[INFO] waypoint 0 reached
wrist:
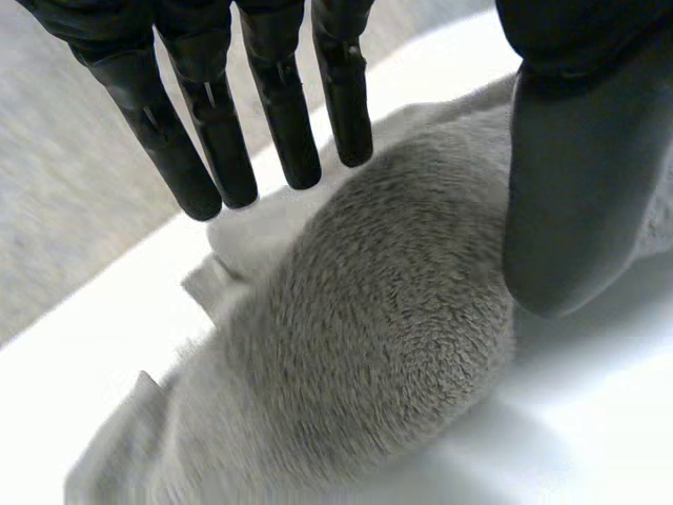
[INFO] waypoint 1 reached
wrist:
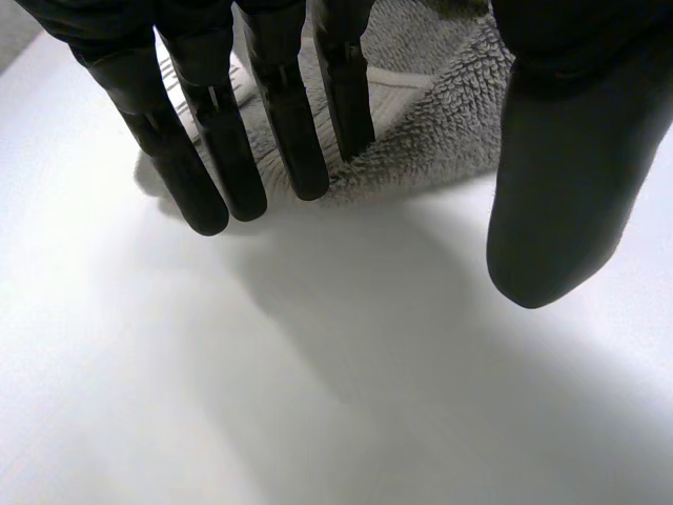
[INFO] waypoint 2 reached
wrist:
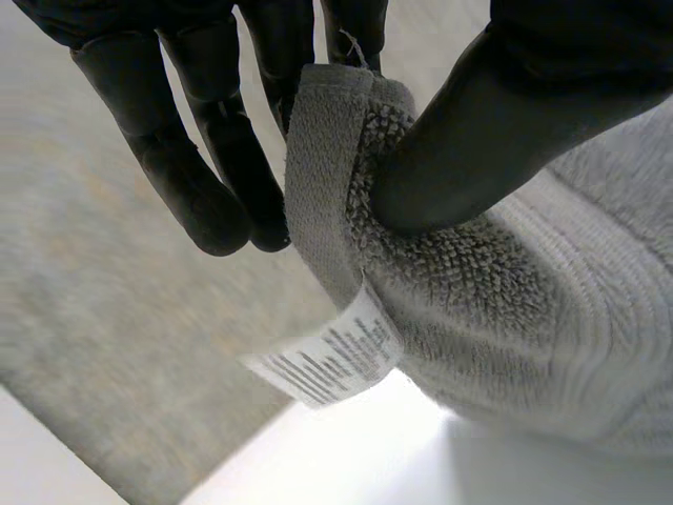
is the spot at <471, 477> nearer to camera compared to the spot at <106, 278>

Yes.

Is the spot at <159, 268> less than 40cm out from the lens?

No.

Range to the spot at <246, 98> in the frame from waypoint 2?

63.7cm.

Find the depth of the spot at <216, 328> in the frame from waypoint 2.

64.2cm.

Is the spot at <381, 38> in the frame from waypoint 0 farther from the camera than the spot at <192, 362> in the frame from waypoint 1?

Yes.

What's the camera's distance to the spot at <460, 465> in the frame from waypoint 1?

22.9cm.

